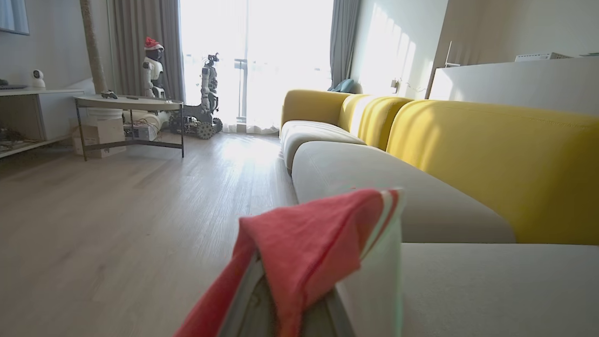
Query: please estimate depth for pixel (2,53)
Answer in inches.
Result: 69.6 in.
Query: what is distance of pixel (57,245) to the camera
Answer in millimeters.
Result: 1001 mm.
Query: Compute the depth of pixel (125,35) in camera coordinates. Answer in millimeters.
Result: 3300 mm.
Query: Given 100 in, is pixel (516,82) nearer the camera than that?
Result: Yes.
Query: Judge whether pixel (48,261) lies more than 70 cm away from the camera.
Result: Yes.
